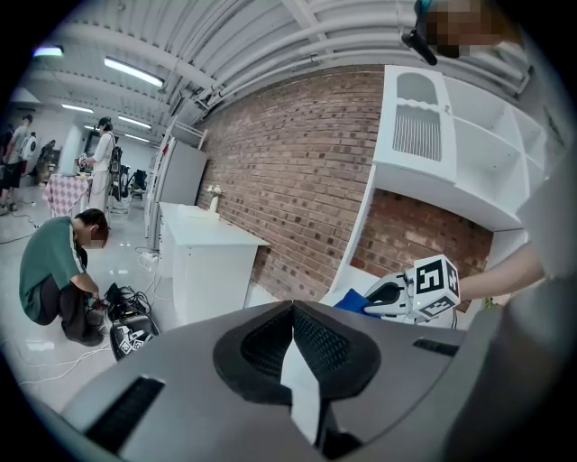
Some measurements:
**Checking: how far is the surface at x=242, y=226 from my camera right now? Reply in plain English.**
About 47.4in from the camera.

**Based on this photo, what's the distance between the surface at x=242, y=226 and the surface at x=169, y=238? Reply in plain English.**
Around 31.6in, point to point.

**If I'm looking through this camera, how far away is the surface at x=339, y=216? Reply in plain English.**
30.7in.

**Which object, the surface at x=169, y=238 or the surface at x=359, y=187, has more distance to the camera? Reply in plain English.**
The surface at x=169, y=238.

**please estimate depth for the surface at x=303, y=235
Reply in plain English.**
Close to 35.2in.

**Can you see whether the surface at x=418, y=223 or the surface at x=237, y=155 is farther from the camera? Reply in plain English.**
The surface at x=237, y=155, by depth.

**distance the surface at x=359, y=187 and the surface at x=418, y=223
Reply in plain English.**
The distance is about 15.0in.

